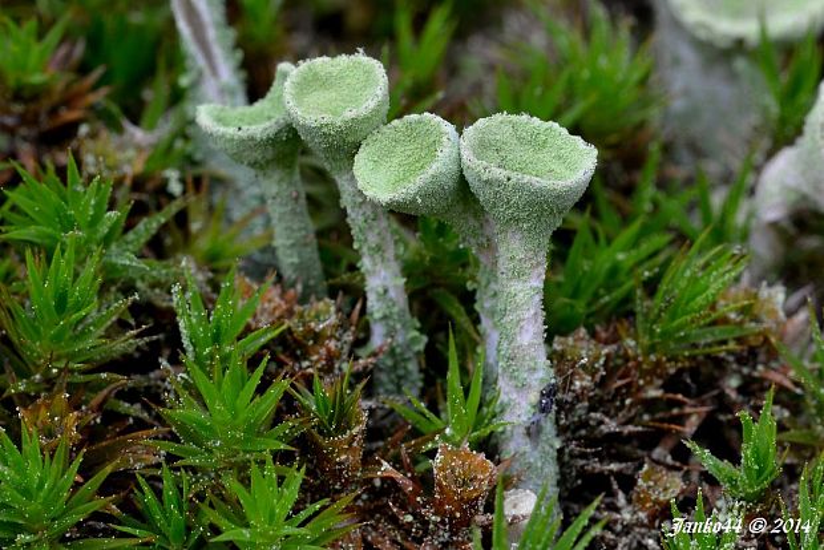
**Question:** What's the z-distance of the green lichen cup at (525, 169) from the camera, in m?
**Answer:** It's about 0.060 m away.

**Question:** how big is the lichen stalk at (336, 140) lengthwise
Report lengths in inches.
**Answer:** About 0.6 in.

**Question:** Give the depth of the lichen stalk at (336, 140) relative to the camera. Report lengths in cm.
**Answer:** Somewhere near 6.1 cm.

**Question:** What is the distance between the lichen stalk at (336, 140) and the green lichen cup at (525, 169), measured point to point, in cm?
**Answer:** Somewhere around 0.9 cm.

